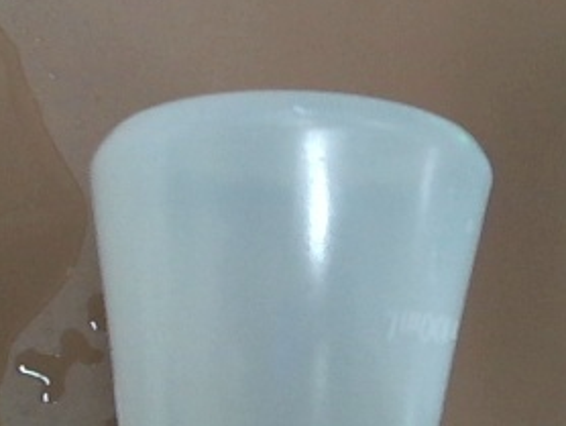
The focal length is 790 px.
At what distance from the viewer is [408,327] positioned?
0.122 meters

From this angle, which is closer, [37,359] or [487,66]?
[37,359]

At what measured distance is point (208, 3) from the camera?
372mm

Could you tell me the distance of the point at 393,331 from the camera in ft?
0.395

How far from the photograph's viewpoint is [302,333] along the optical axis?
115 millimetres

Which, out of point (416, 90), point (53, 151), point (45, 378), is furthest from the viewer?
point (416, 90)

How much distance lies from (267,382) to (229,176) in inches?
1.20

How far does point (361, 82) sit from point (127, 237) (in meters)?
0.315

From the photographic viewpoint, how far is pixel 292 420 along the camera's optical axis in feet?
0.380

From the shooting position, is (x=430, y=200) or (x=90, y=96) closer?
(x=430, y=200)

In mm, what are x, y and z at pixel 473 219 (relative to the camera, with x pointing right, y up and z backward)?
(32, -1, -131)

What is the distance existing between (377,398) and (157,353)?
0.111ft

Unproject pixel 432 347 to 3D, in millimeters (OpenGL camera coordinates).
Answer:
(24, -22, -126)

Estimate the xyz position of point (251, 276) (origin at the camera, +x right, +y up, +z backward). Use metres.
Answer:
(-0.004, -0.009, -0.115)

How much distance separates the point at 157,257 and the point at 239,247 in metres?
0.013

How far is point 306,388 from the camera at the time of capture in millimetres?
116

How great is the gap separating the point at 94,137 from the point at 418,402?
269mm

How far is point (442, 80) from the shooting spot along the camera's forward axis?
0.445 meters

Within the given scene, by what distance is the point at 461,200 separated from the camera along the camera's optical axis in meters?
0.127

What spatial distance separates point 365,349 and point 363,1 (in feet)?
1.055

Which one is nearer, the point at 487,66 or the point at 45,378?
the point at 45,378

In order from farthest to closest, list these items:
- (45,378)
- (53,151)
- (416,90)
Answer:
(416,90), (45,378), (53,151)

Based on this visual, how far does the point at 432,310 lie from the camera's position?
4.92 inches
